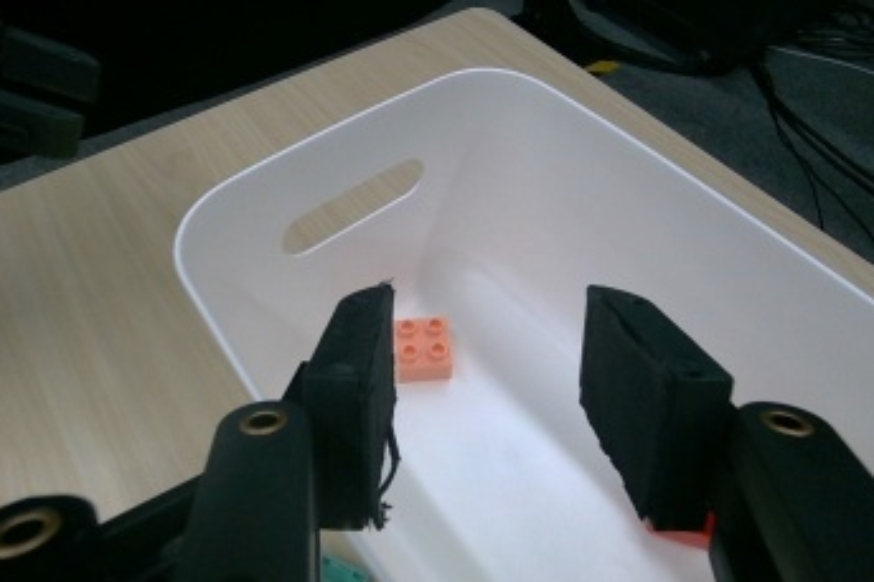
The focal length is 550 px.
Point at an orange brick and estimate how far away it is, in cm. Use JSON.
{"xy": [425, 346], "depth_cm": 32.0}
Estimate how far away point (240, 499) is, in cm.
5.4
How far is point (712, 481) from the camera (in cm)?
7.3
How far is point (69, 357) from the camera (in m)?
0.331
